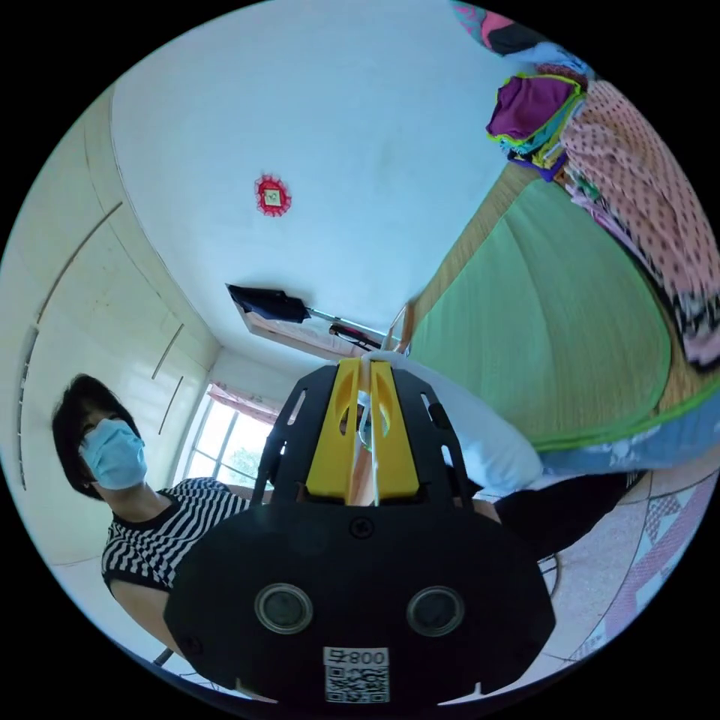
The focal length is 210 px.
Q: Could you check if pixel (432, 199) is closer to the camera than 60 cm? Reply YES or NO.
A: NO
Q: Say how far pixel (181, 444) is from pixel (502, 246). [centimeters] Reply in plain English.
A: Measured point to point, pixel (181, 444) and pixel (502, 246) are 559.2 cm apart.
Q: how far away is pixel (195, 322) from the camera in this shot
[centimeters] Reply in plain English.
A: Seen from the camera, pixel (195, 322) lies at a depth of 298.7 cm.
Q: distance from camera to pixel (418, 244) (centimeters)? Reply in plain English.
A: Pixel (418, 244) sits 134.4 cm from the camera.
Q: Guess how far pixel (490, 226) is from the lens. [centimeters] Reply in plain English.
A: The distance between the lens and pixel (490, 226) is 84.1 cm.
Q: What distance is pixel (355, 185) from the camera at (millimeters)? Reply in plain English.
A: Along the camera's viewing axis, pixel (355, 185) is 1032 mm out.
